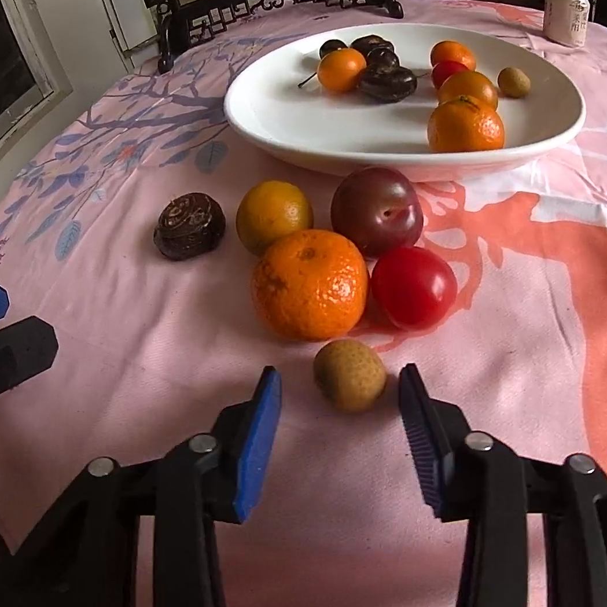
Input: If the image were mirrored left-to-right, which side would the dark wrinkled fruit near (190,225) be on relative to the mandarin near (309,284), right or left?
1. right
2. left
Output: 1
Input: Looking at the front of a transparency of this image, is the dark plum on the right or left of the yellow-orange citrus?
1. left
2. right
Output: 2
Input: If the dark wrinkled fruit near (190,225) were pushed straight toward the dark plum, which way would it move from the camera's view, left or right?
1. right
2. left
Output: 1
